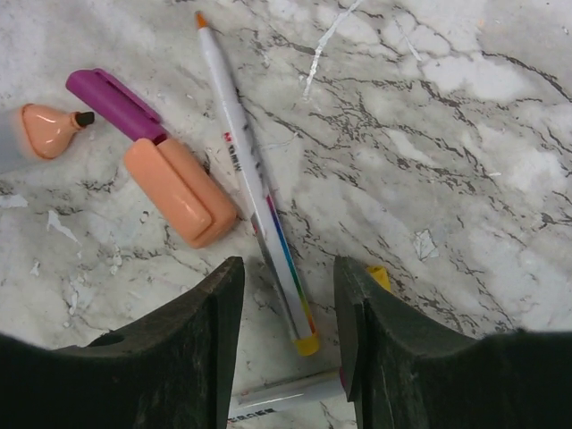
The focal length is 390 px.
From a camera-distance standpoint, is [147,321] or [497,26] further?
[497,26]

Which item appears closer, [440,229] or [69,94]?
[440,229]

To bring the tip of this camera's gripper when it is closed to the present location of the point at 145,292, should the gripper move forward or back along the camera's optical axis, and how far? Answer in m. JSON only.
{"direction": "forward", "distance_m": 0.024}

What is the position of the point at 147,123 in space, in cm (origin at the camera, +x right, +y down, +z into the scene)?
(-5.3, -3.5, 15.1)

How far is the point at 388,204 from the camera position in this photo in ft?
0.471

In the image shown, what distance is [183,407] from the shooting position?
0.075m

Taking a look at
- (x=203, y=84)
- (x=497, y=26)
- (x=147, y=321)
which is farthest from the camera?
(x=203, y=84)

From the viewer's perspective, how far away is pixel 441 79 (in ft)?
0.436

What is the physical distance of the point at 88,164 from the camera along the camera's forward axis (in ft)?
0.556

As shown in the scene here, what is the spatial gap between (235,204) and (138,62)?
6.8 centimetres

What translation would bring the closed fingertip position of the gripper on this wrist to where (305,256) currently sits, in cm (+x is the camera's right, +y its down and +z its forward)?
(0.6, -0.3, 0.5)

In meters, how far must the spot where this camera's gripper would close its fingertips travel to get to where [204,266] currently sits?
0.039

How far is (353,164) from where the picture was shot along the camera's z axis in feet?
0.473

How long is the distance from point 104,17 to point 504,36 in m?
0.151

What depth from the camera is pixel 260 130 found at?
150mm

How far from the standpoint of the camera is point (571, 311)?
0.134 meters

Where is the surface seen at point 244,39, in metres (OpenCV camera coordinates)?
(-0.015, -0.066, 0.147)

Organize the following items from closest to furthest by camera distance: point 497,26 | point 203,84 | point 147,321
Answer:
point 147,321, point 497,26, point 203,84

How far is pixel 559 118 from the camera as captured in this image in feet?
0.414

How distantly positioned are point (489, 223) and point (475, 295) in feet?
0.090

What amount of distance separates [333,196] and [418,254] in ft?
0.128

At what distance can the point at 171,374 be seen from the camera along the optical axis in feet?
0.222

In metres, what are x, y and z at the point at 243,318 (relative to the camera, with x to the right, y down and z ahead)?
(-0.018, 0.044, 0.164)

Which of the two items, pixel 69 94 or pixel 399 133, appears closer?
pixel 399 133

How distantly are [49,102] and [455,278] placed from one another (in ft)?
0.594

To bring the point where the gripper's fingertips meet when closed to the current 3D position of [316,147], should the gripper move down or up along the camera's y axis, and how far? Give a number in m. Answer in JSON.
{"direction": "up", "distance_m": 0.045}

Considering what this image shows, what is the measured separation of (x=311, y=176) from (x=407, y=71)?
51 millimetres
